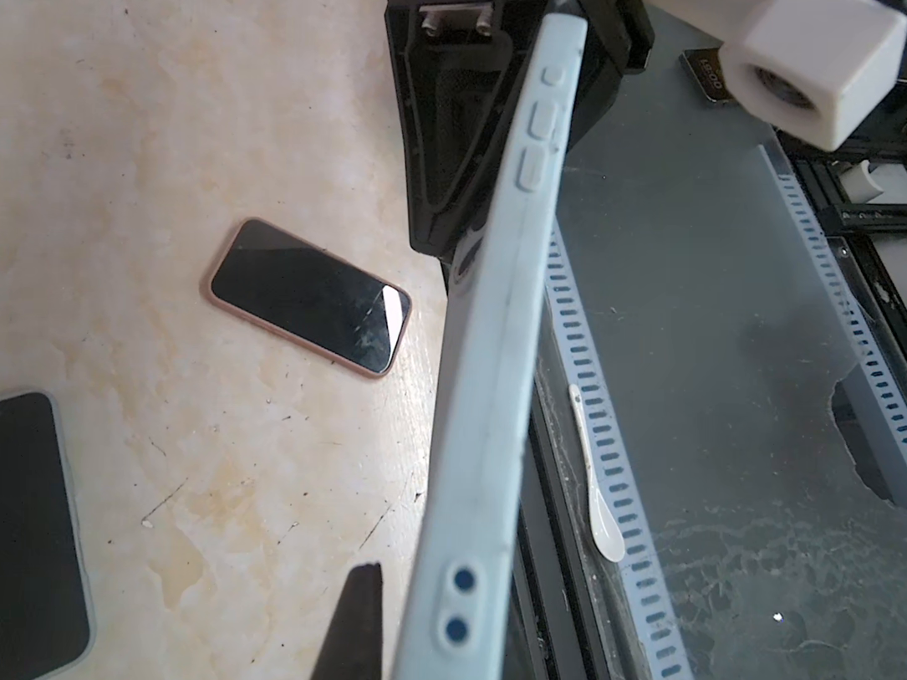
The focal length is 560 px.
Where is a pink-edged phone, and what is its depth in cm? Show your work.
Location: (295, 290)
Opposite edges: (222, 254), (399, 340)
Size in the image = sqrt((399 - 222)^2 + (340 - 254)^2) = 197 px
Real size ≈ 15.0 cm
Distance from the camera = focal length * real size / size in the image = 560 * 15.0 / 197 = 42.6 cm
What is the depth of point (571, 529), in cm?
42.7
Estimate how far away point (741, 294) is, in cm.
58.4
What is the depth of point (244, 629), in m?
0.344
